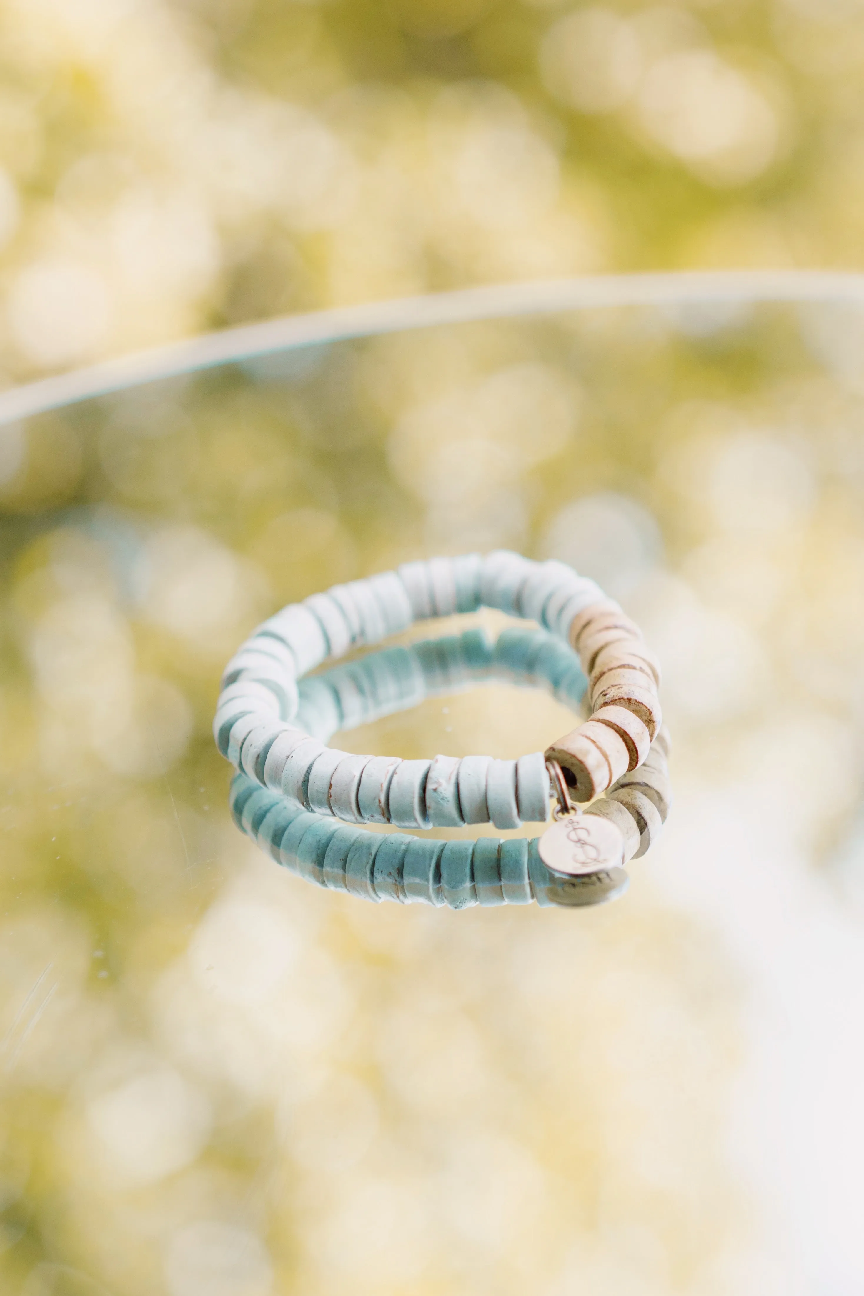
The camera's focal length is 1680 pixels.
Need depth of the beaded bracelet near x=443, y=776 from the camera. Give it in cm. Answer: 24.7 centimeters
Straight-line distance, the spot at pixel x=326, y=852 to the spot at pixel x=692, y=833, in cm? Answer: 5.6 centimeters
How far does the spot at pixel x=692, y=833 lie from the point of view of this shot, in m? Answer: 0.256 meters
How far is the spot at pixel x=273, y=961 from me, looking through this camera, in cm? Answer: 24.3 centimeters
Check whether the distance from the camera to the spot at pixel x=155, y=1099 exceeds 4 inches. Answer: yes
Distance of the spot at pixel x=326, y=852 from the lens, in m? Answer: 0.254 meters
